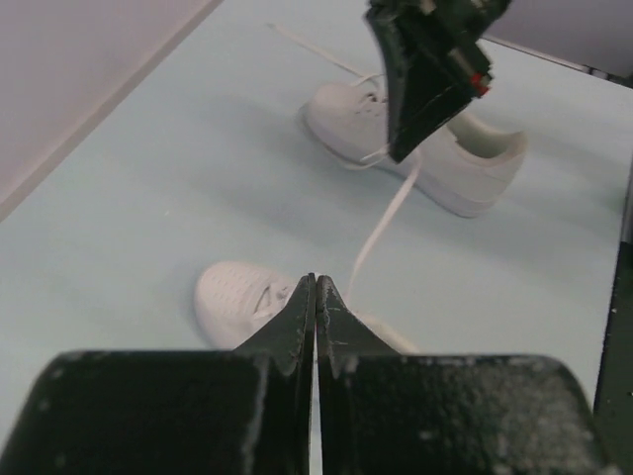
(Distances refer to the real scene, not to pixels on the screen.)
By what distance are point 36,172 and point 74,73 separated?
138mm

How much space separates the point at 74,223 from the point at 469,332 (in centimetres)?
48.5

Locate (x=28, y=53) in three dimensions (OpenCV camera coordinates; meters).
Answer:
(-0.333, -0.213, 0.438)

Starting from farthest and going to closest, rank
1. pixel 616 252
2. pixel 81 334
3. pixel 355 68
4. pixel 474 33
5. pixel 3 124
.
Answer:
pixel 355 68, pixel 616 252, pixel 3 124, pixel 81 334, pixel 474 33

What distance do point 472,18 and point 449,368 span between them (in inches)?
12.34

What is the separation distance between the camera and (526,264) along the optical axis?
466mm

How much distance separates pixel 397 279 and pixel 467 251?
0.320 feet

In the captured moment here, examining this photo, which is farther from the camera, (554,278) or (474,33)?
(554,278)

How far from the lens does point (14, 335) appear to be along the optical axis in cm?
40.9

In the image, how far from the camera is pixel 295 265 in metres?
0.456

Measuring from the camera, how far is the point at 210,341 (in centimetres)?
41.3

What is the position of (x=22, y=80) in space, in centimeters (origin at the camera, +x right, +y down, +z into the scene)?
(-34.5, -18.5, 44.4)

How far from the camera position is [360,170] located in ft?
1.703

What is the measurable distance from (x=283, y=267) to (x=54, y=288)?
0.259 m

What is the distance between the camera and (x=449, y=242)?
47.6 centimetres

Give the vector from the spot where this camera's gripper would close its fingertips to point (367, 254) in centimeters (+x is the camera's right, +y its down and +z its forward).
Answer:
(5.9, -0.1, 31.6)

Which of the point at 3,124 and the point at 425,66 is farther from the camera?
the point at 3,124

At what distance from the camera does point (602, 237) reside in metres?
0.487

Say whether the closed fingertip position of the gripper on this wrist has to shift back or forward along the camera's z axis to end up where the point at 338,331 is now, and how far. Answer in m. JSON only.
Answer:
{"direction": "back", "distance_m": 0.056}

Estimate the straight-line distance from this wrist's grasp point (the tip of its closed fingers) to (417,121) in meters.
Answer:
0.227

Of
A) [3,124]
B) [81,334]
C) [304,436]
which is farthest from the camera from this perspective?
[3,124]

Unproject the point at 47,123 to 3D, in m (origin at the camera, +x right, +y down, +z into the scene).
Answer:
(-0.350, -0.151, 0.492)

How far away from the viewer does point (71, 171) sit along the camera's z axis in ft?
1.650

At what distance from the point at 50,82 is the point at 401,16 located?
1.455ft

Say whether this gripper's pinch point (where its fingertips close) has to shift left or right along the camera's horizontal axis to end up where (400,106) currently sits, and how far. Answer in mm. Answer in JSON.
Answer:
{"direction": "right", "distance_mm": 68}

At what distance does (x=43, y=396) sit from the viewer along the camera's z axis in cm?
3.3

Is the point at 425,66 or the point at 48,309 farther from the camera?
the point at 48,309
